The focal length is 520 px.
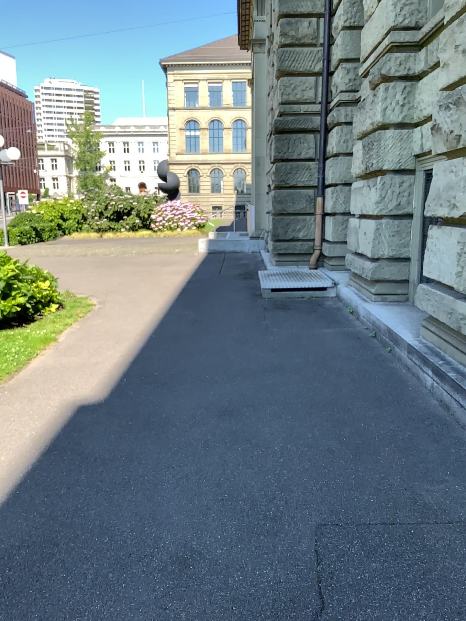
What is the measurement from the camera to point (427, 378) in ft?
13.4

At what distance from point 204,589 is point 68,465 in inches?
49.4

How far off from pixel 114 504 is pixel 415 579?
55.7 inches

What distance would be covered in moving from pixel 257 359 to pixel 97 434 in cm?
180

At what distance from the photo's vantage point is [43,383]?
425 centimetres

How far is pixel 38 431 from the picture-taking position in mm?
3373

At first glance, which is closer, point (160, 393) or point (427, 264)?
point (160, 393)

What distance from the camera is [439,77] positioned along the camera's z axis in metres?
4.17

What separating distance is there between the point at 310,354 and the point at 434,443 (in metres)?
1.81

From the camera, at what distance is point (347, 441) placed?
3186 millimetres

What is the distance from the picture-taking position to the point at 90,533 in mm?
2359

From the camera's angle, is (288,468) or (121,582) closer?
(121,582)

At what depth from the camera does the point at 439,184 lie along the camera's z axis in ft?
13.8

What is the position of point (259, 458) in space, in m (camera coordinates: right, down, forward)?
(0.16, 0.90, 3.01)

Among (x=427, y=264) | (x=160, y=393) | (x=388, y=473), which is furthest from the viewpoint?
(x=427, y=264)

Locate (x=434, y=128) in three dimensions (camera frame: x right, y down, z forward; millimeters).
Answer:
(1646, -1425, 4223)

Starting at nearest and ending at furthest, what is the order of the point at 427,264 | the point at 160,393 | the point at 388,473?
1. the point at 388,473
2. the point at 160,393
3. the point at 427,264

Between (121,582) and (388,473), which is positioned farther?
(388,473)

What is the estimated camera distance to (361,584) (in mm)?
2045

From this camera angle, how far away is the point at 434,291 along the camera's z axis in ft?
14.3

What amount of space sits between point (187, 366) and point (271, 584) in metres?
2.68

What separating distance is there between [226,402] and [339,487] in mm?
1302

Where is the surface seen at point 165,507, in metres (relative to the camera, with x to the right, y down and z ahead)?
(-0.33, 1.00, 2.55)
